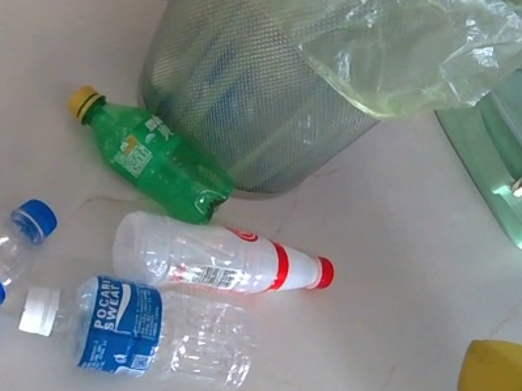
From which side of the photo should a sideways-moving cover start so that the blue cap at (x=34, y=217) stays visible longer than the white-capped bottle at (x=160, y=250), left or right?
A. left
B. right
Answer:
B. right
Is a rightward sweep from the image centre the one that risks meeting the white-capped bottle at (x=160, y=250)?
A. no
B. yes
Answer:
A. no
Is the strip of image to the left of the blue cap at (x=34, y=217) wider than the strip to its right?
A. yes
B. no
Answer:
B. no
